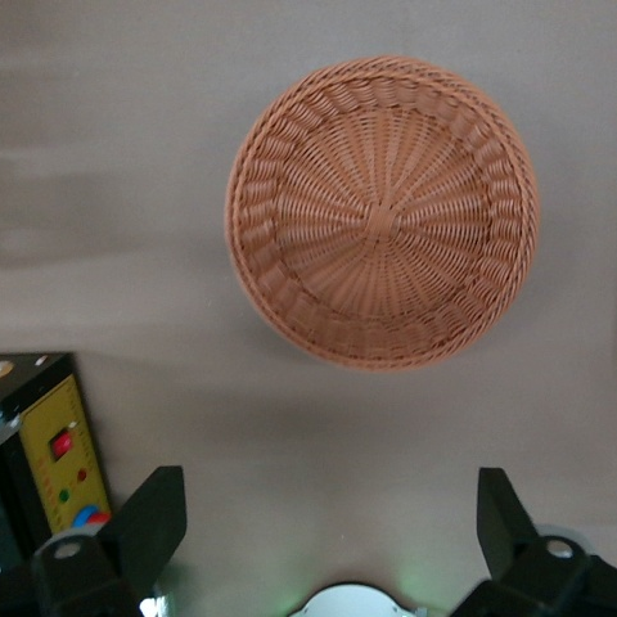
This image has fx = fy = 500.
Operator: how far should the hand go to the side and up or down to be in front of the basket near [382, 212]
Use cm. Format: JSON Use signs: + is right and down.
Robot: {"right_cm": 2.4, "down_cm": -9.7}
